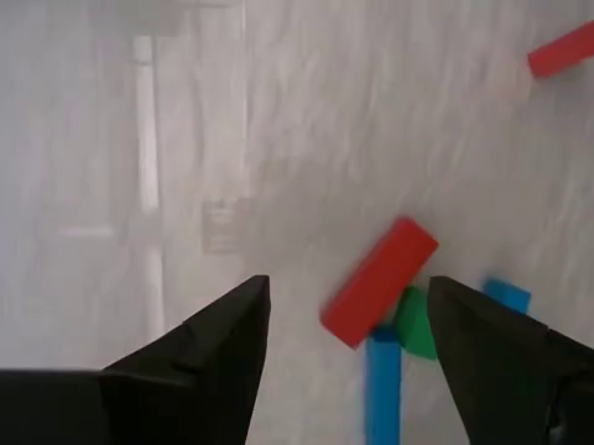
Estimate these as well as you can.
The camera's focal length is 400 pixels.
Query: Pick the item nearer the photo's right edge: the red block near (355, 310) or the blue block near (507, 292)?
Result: the blue block
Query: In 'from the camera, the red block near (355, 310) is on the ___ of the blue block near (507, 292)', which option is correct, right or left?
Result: left
